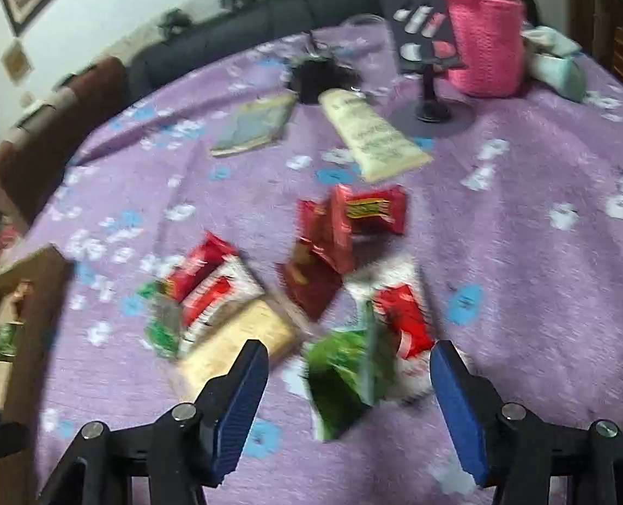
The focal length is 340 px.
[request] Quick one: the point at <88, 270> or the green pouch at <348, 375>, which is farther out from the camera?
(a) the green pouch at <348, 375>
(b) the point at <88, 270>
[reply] b
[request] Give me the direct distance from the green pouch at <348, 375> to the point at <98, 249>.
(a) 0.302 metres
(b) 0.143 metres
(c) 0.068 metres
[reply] a
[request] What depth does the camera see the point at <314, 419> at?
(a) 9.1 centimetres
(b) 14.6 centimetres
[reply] b
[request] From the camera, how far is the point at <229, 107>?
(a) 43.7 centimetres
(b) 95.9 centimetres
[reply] a
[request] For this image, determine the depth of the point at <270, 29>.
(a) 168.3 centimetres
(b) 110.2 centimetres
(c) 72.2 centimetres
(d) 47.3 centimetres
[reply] b
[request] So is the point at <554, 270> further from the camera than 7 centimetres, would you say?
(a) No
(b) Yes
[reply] b
